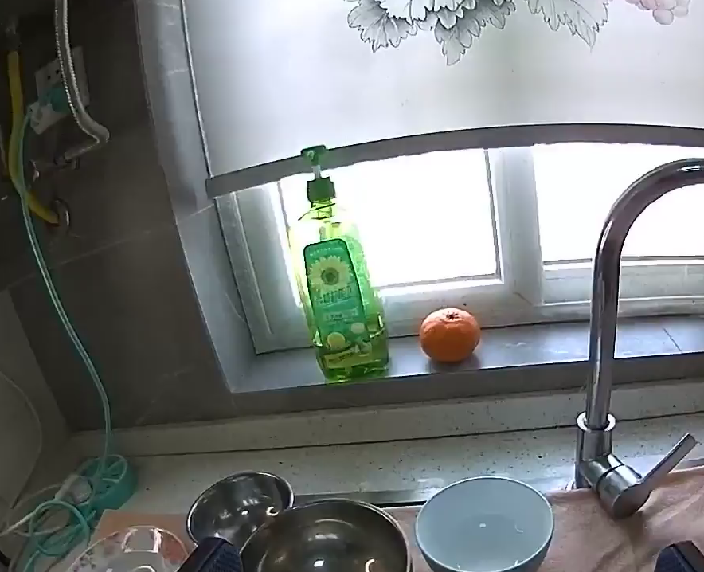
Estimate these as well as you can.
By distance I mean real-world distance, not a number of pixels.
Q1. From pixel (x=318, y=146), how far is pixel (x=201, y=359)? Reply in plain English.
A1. My estimate is 0.312 m.

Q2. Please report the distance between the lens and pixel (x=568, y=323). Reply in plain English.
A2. Its depth is about 0.636 m.

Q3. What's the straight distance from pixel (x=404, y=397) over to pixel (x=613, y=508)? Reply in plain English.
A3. About 0.302 m apart.

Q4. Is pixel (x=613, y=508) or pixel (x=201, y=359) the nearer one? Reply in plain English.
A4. Pixel (x=613, y=508), I think.

